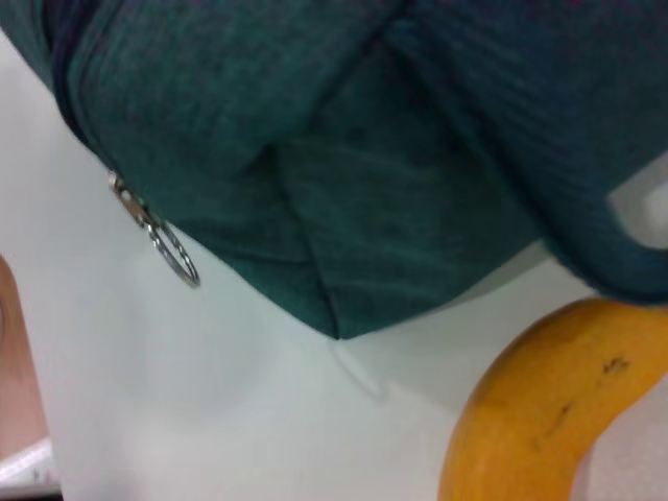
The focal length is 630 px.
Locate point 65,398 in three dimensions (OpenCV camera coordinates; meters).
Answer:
(-0.124, 0.066, 0.286)

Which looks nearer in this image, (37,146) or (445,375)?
(445,375)

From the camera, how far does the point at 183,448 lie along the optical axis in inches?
10.54

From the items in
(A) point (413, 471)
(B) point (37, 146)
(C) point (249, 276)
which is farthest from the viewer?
(B) point (37, 146)

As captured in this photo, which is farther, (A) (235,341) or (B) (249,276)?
(A) (235,341)

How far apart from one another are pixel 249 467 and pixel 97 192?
0.15m

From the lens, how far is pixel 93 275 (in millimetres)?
298

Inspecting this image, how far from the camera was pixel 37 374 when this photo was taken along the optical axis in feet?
0.96

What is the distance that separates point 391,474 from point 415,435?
0.057 feet

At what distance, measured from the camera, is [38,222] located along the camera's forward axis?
31.4 centimetres

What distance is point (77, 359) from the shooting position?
29.0cm

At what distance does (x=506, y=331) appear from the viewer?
247 millimetres

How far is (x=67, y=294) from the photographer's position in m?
0.30

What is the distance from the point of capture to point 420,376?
0.25 metres

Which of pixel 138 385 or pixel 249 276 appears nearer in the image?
pixel 249 276

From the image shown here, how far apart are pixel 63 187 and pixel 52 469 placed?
13.3 cm

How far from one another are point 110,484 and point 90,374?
0.160ft

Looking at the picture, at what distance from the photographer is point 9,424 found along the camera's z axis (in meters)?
0.29

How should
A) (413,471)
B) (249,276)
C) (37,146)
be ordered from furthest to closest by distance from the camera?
(37,146), (413,471), (249,276)

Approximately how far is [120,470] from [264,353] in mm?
79

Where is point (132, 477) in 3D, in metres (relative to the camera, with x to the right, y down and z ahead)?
(-0.088, 0.095, 0.270)

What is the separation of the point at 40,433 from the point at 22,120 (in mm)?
162

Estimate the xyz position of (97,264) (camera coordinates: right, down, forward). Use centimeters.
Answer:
(-11.4, 0.6, 29.9)
